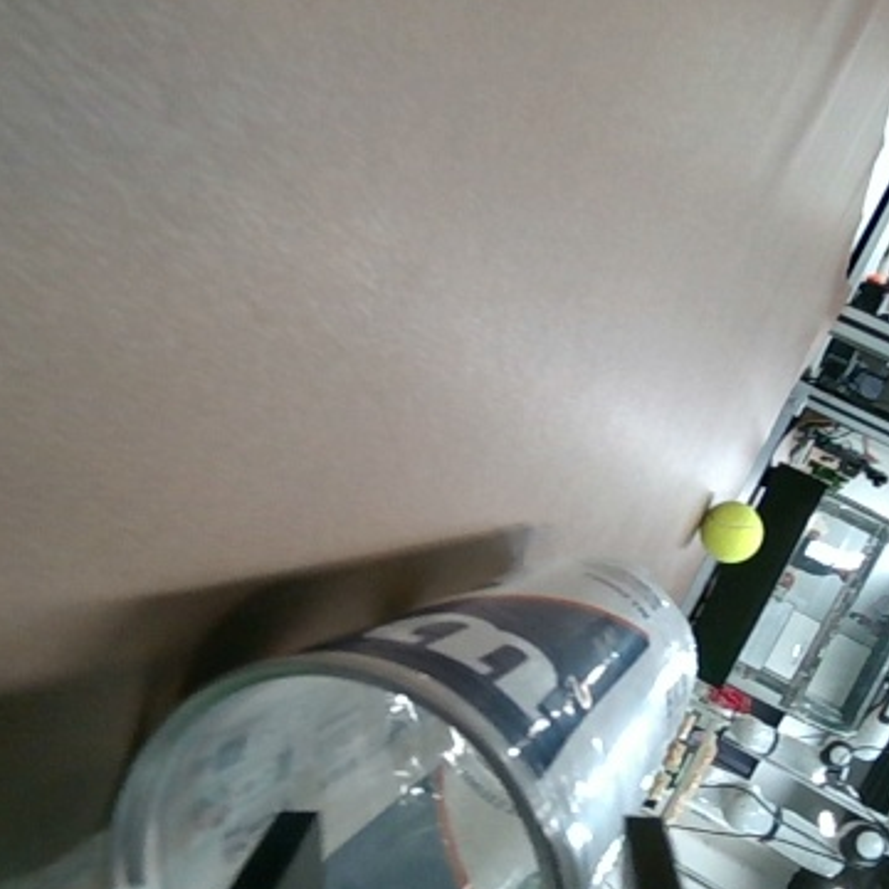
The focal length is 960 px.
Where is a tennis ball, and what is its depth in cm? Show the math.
Position in the image: (729, 532)
Opposite edges: (711, 553), (755, 510)
Size in the image = √((755 - 711)² + (553 - 510)²) = 62 px
Physical size ≈ 6.7 cm
Depth = focal length · physical size / size in the image = 960 · 6.7 / 62 = 103.7 cm
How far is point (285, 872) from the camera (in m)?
0.14
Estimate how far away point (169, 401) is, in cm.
11.3
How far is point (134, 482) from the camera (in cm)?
11.5
